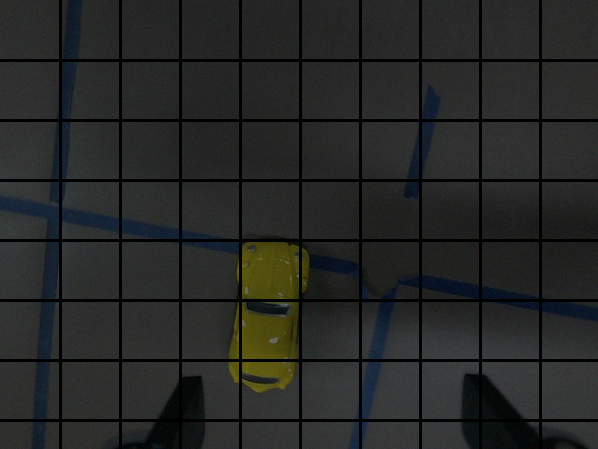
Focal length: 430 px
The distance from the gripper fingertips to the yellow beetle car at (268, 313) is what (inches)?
4.9
